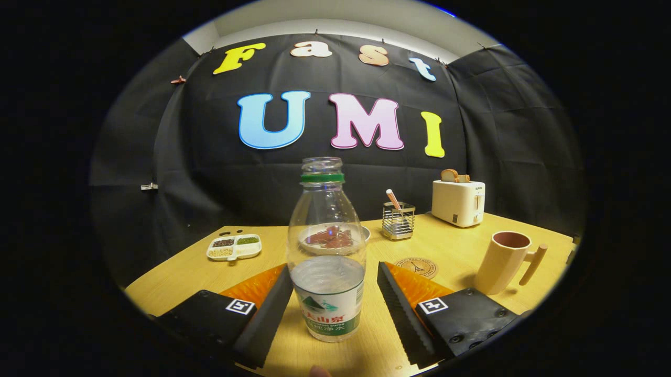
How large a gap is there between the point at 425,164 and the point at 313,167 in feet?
2.701

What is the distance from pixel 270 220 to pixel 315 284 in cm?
59.6

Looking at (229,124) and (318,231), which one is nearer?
(318,231)

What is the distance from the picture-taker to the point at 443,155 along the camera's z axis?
83.2cm

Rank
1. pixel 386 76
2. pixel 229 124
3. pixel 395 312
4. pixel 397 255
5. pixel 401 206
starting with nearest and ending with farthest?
1. pixel 395 312
2. pixel 397 255
3. pixel 401 206
4. pixel 229 124
5. pixel 386 76

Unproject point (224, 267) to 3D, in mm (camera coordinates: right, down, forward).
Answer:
(-259, 184, 286)

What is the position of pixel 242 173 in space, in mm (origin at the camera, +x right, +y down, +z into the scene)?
(-383, -100, 591)

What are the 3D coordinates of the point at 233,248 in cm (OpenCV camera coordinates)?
(-27.4, 15.6, 36.0)

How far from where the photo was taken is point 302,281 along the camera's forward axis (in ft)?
0.360

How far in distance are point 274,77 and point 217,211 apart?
2.465 ft

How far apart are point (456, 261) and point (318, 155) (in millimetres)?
601

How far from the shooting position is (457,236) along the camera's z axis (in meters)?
0.398

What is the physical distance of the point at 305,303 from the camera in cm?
11.3

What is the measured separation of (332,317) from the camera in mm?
109

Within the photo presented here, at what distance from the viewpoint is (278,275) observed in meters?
0.120

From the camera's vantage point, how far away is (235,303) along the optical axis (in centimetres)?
6.4

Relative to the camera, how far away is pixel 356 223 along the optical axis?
12.3 centimetres

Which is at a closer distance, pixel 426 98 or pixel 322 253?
pixel 322 253

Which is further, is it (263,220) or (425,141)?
(425,141)

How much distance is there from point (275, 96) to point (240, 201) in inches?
20.99

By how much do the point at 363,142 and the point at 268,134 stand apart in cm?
39.0

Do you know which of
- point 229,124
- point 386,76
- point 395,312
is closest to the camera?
point 395,312

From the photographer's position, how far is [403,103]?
74.5 centimetres
